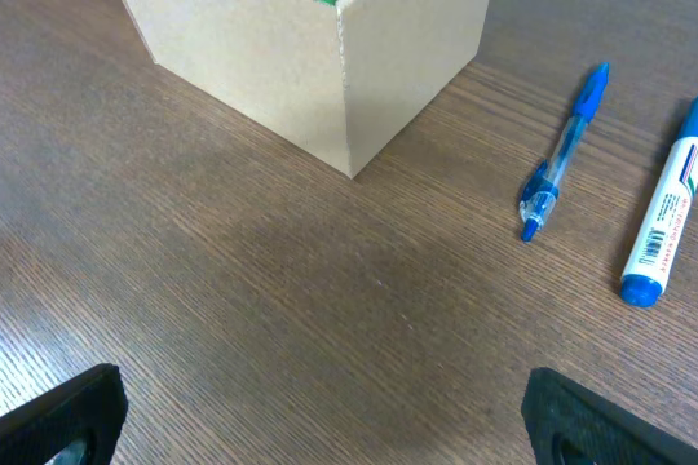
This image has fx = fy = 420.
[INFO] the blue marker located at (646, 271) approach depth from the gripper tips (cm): 8
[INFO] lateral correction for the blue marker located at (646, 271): right
